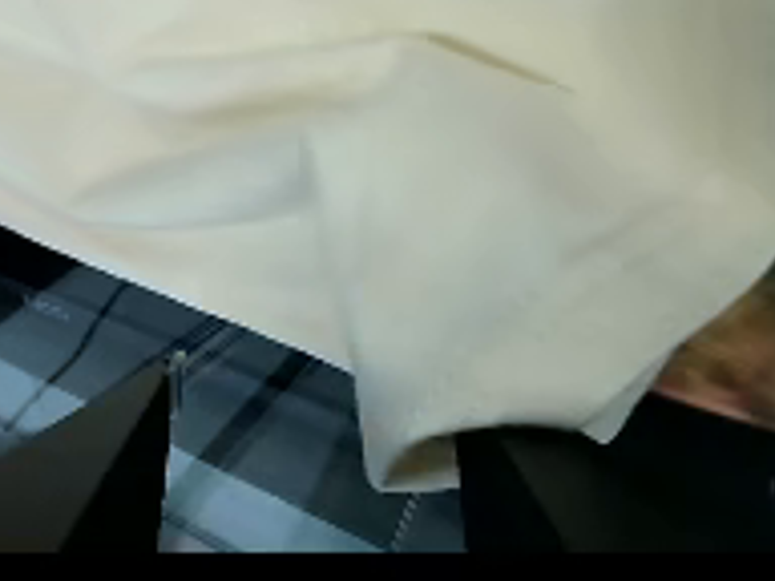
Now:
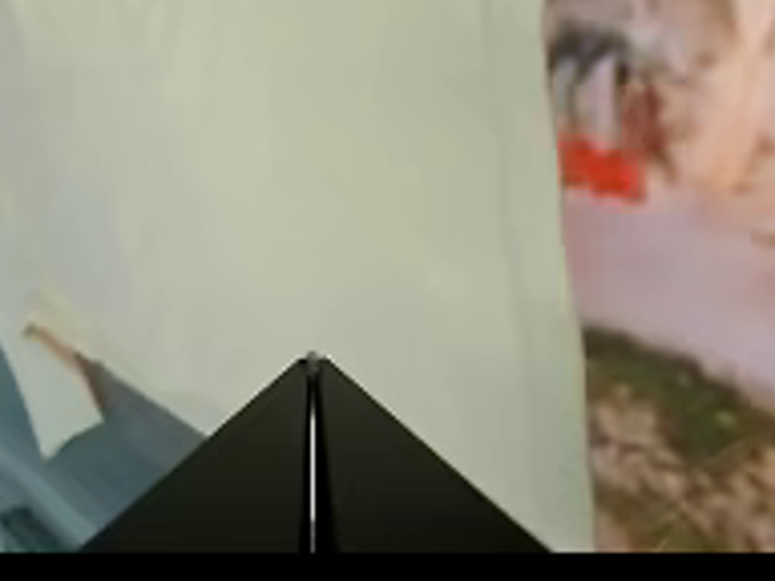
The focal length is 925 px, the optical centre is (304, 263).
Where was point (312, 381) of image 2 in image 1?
on the gripper
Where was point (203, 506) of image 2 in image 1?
on the gripper
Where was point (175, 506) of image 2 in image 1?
on the gripper
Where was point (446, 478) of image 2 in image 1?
on the gripper
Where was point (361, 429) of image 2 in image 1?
on the gripper
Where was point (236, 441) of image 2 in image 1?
on the gripper
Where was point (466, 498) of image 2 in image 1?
on the gripper
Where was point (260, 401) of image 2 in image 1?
on the gripper
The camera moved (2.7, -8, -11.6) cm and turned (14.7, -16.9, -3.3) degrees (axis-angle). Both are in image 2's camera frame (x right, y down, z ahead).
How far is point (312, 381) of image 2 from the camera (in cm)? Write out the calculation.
Same point in image 1: it moves with the camera, so can't triangulate
Estimated depth ≈ 18.6 cm
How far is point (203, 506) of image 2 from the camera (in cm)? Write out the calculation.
Same point in image 1: it moves with the camera, so can't triangulate
Estimated depth ≈ 13.2 cm
